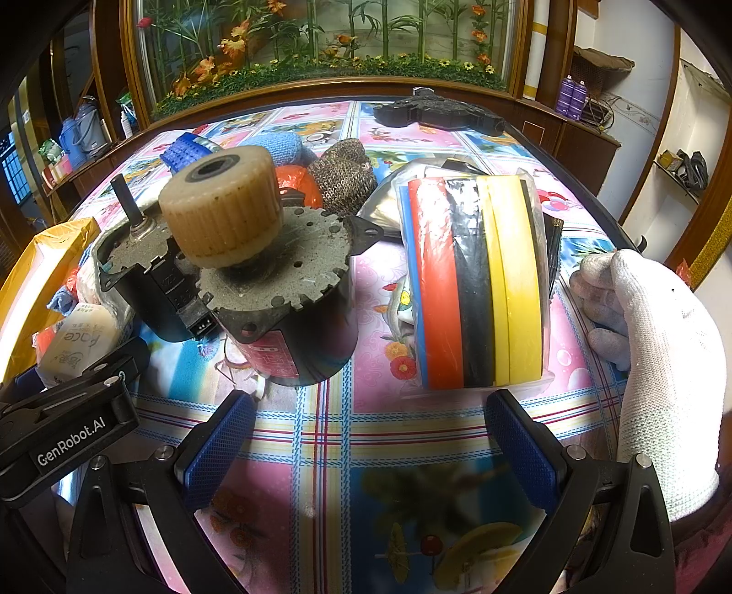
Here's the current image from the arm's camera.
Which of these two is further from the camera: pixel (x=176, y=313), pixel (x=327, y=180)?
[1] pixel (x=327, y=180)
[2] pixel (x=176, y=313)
[1] pixel (x=327, y=180)

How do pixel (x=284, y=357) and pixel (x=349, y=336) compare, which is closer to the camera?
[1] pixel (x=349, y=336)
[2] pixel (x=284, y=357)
[2] pixel (x=284, y=357)

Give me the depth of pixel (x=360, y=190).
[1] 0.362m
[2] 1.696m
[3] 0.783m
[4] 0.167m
[4] 0.167m

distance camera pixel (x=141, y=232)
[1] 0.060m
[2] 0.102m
[2] 0.102m

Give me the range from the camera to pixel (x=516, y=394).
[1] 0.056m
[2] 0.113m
[2] 0.113m

